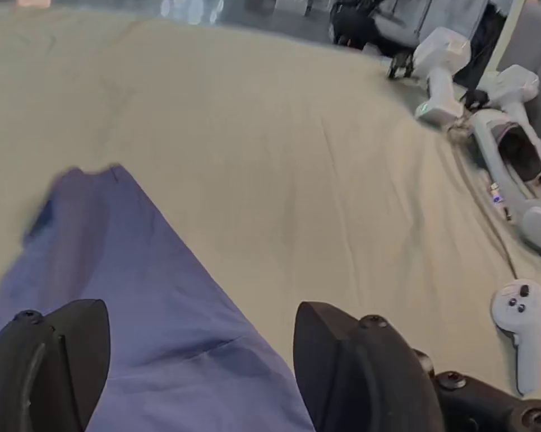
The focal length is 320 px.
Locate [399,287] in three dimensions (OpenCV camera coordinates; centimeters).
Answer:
(12.5, 7.0, 29.2)

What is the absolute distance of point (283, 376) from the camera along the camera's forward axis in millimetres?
208

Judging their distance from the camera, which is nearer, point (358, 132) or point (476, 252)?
point (476, 252)

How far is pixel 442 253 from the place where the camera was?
337 millimetres

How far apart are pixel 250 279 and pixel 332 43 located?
8.047 ft

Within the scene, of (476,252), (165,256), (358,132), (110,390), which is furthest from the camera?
(358,132)

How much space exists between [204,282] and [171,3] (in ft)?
9.339

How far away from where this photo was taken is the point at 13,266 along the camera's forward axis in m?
0.190

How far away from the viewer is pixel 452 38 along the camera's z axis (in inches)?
19.93

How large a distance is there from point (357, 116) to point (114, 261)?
41.2 centimetres

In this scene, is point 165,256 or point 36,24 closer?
point 165,256

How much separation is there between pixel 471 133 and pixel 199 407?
0.641 m

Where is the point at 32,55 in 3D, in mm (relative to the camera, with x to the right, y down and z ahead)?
(-390, -262, 377)

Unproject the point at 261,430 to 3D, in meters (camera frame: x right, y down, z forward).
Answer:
(0.001, 0.144, 0.187)

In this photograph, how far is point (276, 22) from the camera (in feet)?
7.605

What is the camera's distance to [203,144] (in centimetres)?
34.2

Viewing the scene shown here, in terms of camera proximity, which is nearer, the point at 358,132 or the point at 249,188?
the point at 249,188

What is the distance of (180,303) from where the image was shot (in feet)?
0.734

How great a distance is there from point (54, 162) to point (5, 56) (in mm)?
322

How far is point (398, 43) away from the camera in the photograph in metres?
2.001

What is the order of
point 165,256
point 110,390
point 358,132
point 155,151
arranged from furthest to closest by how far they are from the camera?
point 358,132 → point 155,151 → point 165,256 → point 110,390

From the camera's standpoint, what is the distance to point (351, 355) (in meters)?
0.081

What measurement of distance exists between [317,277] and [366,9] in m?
2.380
